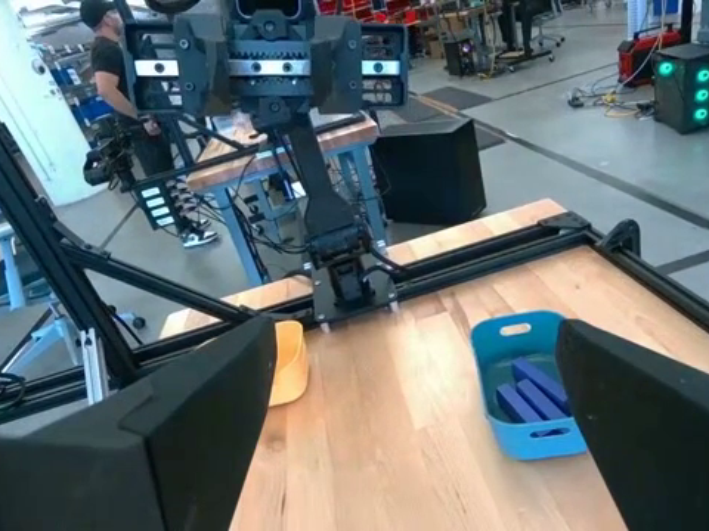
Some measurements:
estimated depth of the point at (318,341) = 68.7 cm
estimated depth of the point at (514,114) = 441.1 cm
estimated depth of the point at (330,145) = 189.2 cm
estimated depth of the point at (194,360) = 8.1 cm
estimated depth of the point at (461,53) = 550.3 cm
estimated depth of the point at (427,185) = 265.9 cm
